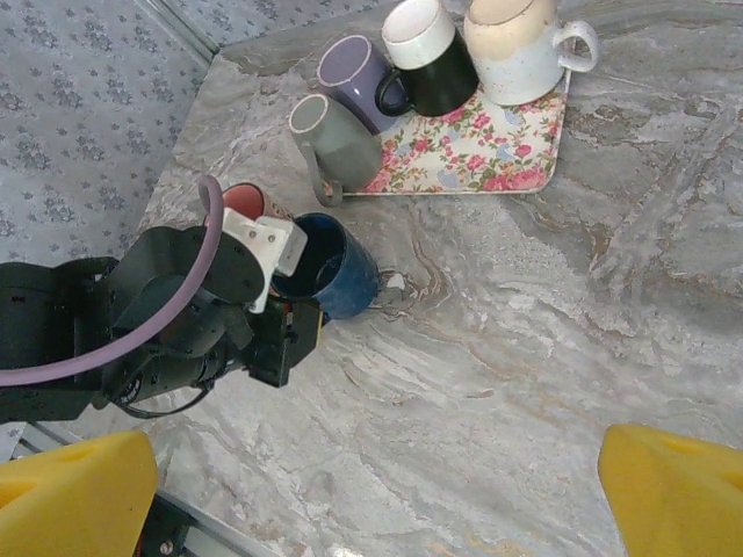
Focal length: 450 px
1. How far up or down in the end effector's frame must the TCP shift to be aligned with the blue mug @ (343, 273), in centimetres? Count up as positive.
-10.2
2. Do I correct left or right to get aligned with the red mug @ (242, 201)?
left
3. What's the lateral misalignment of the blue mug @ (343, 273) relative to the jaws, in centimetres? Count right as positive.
-2.8
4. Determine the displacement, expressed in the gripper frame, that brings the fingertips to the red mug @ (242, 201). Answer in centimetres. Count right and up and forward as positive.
-14.1, -6.1, 41.1
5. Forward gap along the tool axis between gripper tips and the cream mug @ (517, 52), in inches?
16.1
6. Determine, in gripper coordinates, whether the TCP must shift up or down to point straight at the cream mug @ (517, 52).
up
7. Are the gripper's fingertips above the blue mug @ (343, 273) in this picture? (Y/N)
N
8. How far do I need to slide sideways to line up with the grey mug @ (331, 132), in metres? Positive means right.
-0.044
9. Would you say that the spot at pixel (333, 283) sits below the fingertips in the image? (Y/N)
N
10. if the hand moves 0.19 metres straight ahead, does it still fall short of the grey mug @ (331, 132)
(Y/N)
Y
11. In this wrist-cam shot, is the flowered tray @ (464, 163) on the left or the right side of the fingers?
right
